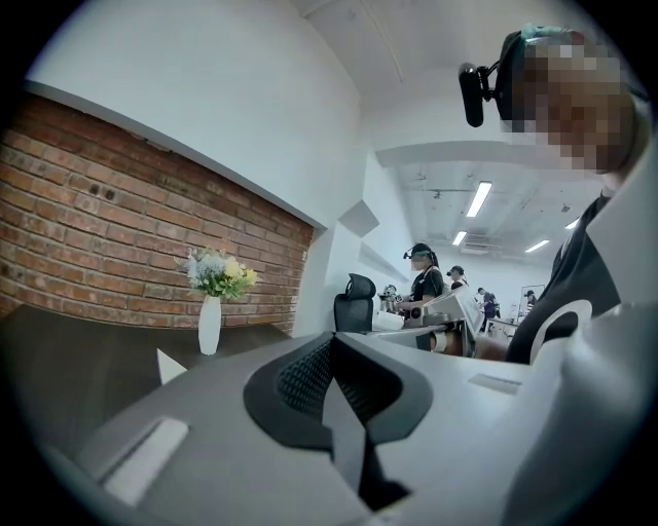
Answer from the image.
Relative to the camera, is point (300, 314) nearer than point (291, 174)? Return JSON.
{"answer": false}
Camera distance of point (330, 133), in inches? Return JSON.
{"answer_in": 35.2}
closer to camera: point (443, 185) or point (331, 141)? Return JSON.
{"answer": "point (331, 141)"}
